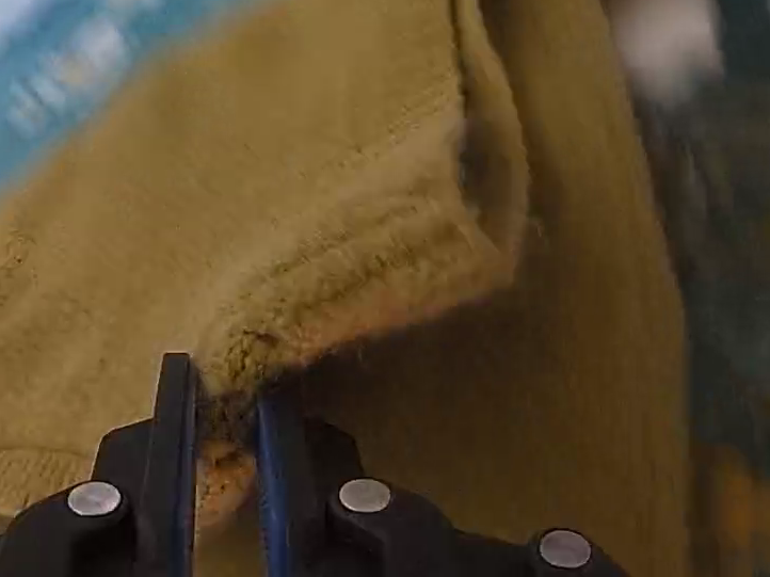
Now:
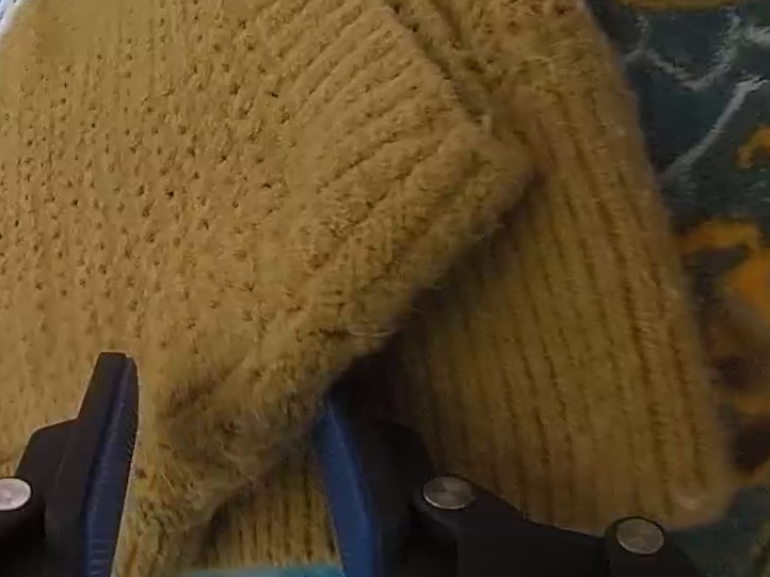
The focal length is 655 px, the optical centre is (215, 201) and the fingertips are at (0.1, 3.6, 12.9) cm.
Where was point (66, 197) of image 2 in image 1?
[162, 262]
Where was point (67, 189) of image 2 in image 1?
[165, 255]
